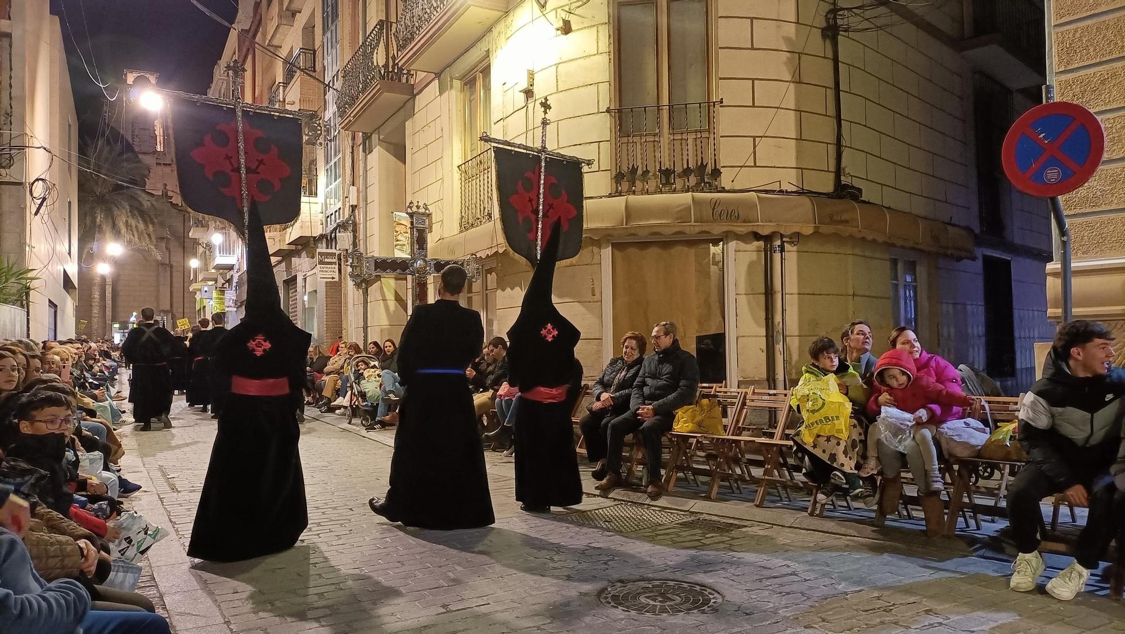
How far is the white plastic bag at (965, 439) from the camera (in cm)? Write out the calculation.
Edge pixels: (936, 434), (989, 434)
True size ~ 38.3 cm
Size in pixels = 989 - 936 = 53 px
Focal length ~ 780 px
Distance from the camera = focal length * true size / size in pixels = 780 * 38.3 / 53 = 563.7 cm
